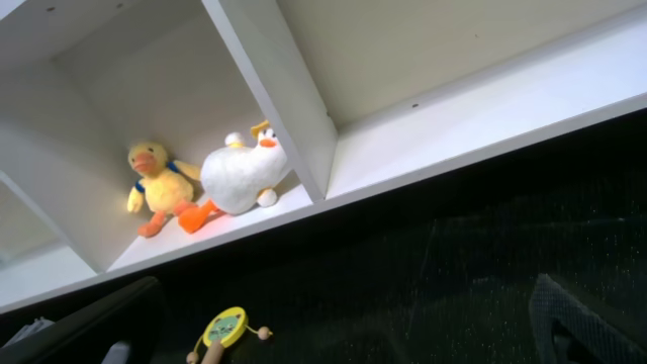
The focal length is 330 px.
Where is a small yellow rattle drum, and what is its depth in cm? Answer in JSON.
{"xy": [225, 329], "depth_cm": 34.7}
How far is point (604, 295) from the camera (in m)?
0.225
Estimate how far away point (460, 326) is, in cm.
25.1
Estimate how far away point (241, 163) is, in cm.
35.0
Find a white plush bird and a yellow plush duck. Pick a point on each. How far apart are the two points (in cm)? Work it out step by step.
White plush bird: at (244, 170), depth ~ 34.9 cm
Yellow plush duck: at (165, 186), depth ~ 46.4 cm
Gap across the image ~ 13.9 cm
Depth gap = 46.4 - 34.9 = 11.5 cm
Straight-line distance = sqrt(gap across the image**2 + depth gap**2) = sqrt(13.9**2 + 11.5**2) = 18.0 cm
